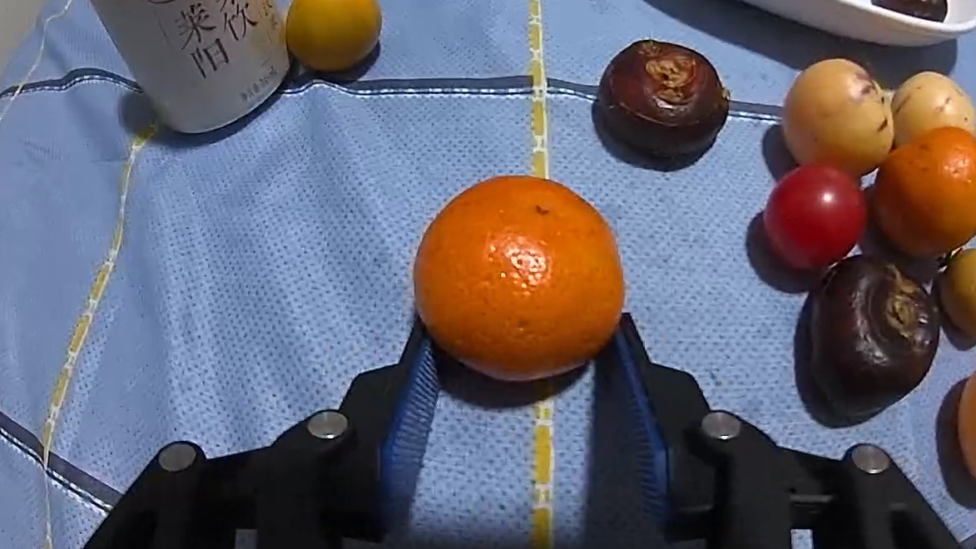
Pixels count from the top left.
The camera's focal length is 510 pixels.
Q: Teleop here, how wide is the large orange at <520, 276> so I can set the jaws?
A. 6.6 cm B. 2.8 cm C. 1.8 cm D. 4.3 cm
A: D
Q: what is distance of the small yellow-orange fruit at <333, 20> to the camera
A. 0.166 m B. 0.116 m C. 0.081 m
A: A
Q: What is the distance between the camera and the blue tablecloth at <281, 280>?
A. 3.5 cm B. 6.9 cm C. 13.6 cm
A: C
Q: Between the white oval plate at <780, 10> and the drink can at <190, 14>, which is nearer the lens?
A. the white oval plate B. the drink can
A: B
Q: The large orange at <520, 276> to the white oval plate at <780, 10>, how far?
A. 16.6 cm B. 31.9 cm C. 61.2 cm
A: A
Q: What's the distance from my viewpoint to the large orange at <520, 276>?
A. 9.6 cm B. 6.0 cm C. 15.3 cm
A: A
